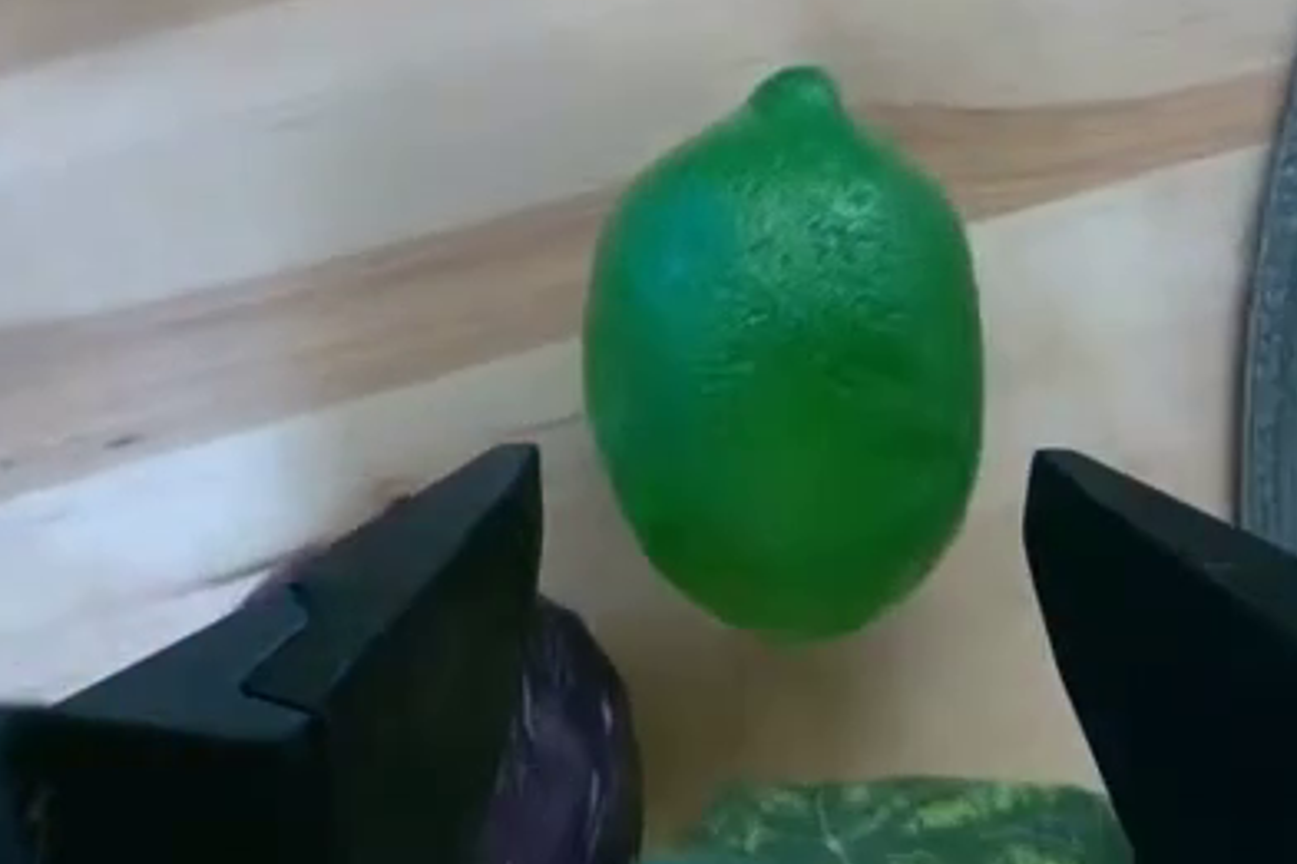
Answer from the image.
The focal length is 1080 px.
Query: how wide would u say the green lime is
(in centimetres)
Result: 5.2
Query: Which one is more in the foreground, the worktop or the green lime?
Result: green lime
